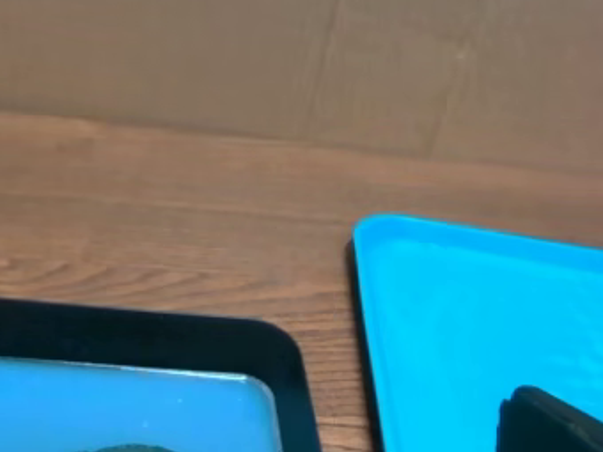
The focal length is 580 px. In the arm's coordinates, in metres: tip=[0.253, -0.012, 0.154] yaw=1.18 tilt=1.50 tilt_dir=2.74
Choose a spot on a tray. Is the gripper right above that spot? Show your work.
Tray: at (541, 330)
Where the gripper would land: below the picture
Offset right in the picture ≈ 0.248 m
Offset up in the picture ≈ 0.233 m
Picture right, in the arm's axes = (cos(yaw), sin(yaw)) = (cos(1.18), sin(1.18)) = (0.381, 0.925)
Picture up, in the arm's axes = (-sin(yaw), cos(yaw)) = (-0.925, 0.381)
Move = offset right × picture right + offset up × picture up = 0.248 × (0.381, 0.925) + 0.233 × (-0.925, 0.381) = (-0.121, 0.318) m
New position = tip + move = (0.253, -0.012) + (-0.121, 0.318) = (0.132, 0.306) m
Length of the move = √((-0.121)² + 0.318²) = 0.340 m
Lined up (within 0.02 m)? 0.340 ≥ 0.02, so no
